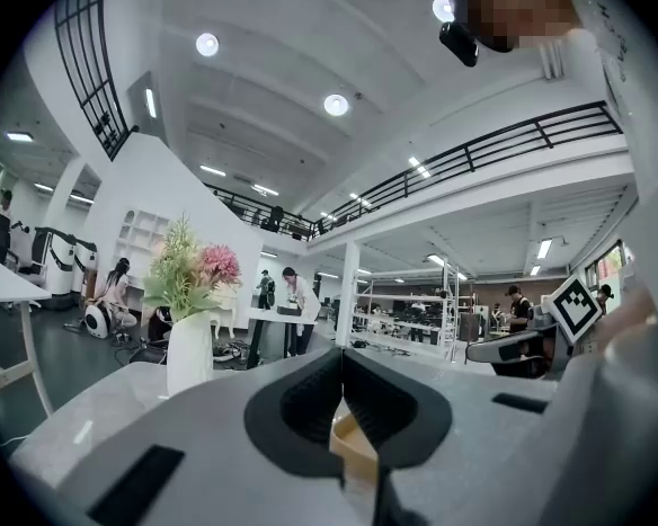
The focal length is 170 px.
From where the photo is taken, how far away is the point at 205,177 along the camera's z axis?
649.8 centimetres

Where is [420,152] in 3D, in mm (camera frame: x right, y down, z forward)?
(2728, -3374, 4224)

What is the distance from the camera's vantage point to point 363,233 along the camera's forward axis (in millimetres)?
3462

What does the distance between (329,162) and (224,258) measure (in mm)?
6561

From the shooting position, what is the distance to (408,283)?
6.323 meters

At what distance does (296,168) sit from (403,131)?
13.633ft

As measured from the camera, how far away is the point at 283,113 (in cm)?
399.8

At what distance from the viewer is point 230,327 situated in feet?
8.579

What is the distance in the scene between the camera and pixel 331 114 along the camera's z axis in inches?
157.32

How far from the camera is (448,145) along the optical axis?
137.94 inches

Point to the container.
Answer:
[356, 445]

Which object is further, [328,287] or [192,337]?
[328,287]

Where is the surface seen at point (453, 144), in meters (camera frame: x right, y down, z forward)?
(3.311, -3.247, 3.397)

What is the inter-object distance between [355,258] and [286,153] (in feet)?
15.572

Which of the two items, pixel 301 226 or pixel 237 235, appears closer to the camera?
pixel 237 235

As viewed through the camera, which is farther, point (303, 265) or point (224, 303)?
point (303, 265)

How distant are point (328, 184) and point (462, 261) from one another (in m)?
4.943

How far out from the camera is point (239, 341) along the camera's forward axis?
212.8cm
